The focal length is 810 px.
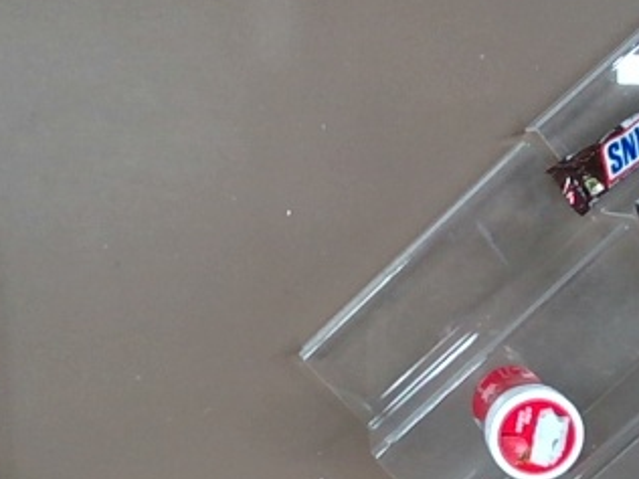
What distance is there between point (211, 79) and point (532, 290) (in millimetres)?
279

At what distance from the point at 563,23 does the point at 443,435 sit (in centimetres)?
30.7

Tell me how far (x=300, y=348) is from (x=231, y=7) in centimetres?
25.2

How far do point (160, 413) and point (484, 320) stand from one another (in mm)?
257

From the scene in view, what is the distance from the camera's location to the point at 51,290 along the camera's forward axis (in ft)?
2.026

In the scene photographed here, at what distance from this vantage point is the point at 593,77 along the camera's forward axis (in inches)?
22.57

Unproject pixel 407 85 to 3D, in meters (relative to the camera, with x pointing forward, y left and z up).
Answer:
(0.589, -0.064, 0.110)

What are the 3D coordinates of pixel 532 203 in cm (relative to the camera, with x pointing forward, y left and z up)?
(58.1, -15.5, 2.6)

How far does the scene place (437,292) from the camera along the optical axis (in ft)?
1.930

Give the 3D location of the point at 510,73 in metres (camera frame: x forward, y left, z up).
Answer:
(0.584, -0.137, 0.118)

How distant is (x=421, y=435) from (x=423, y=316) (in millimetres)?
88

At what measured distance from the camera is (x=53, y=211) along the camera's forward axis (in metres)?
0.616

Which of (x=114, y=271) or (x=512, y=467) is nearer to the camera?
(x=512, y=467)

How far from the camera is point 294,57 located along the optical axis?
0.595m

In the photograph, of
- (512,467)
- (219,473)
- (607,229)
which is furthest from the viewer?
(219,473)

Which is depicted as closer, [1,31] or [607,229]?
[607,229]

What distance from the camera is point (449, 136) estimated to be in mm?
589

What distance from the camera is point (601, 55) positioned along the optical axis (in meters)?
0.578

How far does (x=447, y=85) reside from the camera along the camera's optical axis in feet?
1.927

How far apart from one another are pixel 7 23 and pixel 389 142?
288 millimetres

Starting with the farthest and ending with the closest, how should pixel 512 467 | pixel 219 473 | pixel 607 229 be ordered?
pixel 219 473 → pixel 607 229 → pixel 512 467

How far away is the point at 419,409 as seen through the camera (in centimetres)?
57.4
